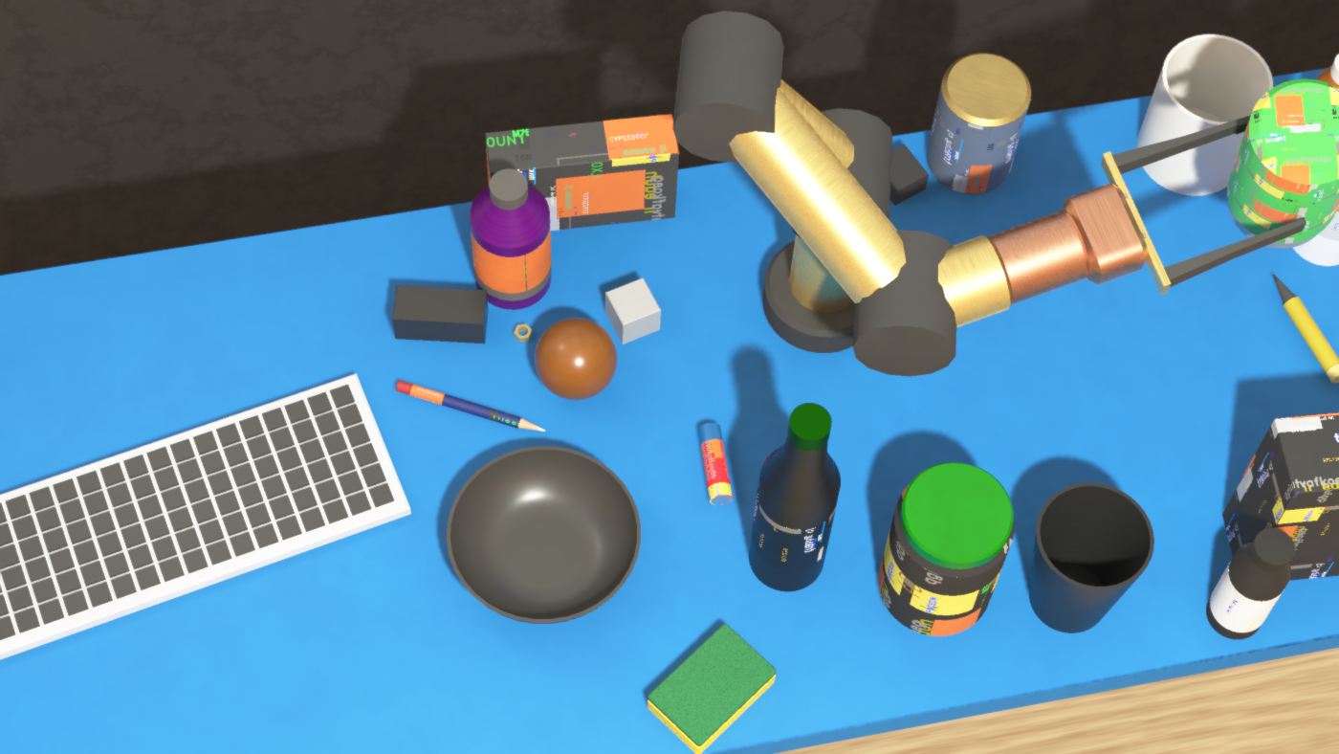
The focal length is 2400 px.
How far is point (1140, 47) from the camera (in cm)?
265.5
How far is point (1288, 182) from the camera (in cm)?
171.4
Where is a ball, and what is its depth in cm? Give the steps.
Position in the image: (576, 359)
Edges: (535, 358), (616, 358)
Apparent size = 616 - 535 = 81 px
Real size ≈ 6.5 cm
Depth = focal length · real size / apparent size = 2400 · 6.5 / 81 = 192.6 cm
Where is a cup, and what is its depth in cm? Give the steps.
Position in the image: (1087, 553)
Edges: (1031, 607), (1130, 496)
Apparent size = √((1130 - 1031)² + (607 - 496)²) = 149 px
Real size ≈ 11.9 cm
Depth = focal length · real size / apparent size = 2400 · 11.9 / 149 = 191.7 cm
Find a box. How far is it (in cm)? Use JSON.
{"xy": [595, 168], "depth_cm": 195.8}
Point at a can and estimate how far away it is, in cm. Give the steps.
Position in the image: (977, 122)
Edges: (960, 192), (994, 55)
Apparent size = √((994 - 960)² + (192 - 55)²) = 141 px
Real size ≈ 12.4 cm
Depth = focal length · real size / apparent size = 2400 · 12.4 / 141 = 211.1 cm
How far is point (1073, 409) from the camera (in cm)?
196.6
